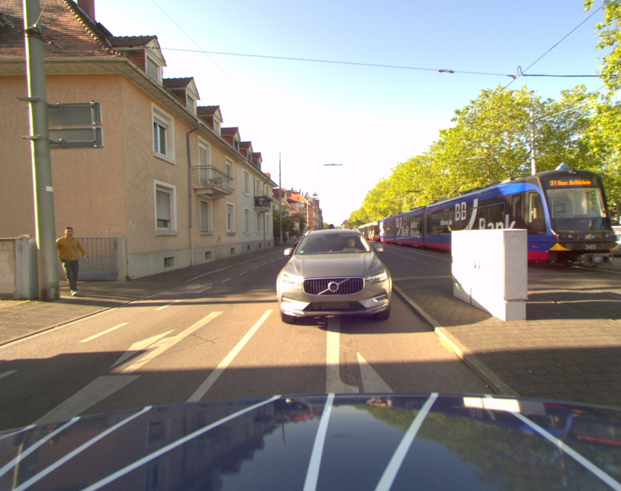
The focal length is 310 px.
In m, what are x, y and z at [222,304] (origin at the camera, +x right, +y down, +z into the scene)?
(-2.20, 1.48, 7.94)

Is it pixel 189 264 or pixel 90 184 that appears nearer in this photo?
pixel 90 184

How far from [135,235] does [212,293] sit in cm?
444

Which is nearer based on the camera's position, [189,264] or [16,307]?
[16,307]

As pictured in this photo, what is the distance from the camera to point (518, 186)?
34.1ft

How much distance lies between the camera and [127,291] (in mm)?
9980

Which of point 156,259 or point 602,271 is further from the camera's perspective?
point 156,259

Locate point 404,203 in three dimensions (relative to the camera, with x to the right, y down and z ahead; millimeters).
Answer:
(22175, -9888, 69938)

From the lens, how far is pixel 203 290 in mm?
10276

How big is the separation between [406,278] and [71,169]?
12.1 m

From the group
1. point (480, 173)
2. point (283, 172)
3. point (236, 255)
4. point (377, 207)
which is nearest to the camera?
point (236, 255)

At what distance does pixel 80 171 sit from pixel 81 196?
86 cm

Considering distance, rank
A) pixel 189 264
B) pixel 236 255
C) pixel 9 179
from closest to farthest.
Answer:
pixel 9 179, pixel 189 264, pixel 236 255

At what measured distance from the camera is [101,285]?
10.9 m

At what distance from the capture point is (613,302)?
579 centimetres

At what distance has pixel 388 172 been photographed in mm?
75342

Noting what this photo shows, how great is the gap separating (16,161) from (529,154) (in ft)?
115

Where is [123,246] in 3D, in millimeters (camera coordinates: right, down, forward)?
(-6410, 15, 11080)

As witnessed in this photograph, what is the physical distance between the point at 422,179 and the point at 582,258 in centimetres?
4125

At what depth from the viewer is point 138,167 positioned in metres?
11.9

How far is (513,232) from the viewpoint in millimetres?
10821

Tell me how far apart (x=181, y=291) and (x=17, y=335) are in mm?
4415

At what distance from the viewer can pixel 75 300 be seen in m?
8.58
